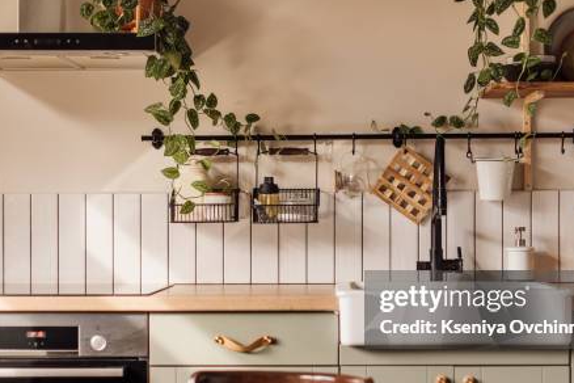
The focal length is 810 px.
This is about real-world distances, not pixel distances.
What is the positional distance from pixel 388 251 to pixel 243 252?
0.54 meters

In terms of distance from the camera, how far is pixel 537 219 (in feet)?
9.77

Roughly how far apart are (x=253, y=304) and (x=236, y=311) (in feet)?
0.19

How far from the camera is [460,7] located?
9.95 feet

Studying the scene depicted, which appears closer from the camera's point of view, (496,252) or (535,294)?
(535,294)

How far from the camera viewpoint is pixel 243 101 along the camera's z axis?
3046mm

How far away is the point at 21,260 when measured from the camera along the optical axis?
9.93ft

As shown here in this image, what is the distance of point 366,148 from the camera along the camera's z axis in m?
3.02

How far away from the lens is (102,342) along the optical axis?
2.41 metres

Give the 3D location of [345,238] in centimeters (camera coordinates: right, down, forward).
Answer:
(22, 17, 300)

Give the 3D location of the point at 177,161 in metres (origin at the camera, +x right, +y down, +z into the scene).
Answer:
(-0.38, -0.10, 2.85)

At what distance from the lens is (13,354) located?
2.42m

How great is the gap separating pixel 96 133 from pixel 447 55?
4.40 feet

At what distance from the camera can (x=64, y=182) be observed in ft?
10.0

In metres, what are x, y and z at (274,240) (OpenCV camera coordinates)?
(-0.05, 0.18, 3.02)

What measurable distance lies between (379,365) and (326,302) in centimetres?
24

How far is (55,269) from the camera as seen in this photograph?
3023mm

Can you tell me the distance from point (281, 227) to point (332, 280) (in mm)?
272

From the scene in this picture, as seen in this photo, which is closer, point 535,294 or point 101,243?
point 535,294

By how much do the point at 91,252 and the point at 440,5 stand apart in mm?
1594
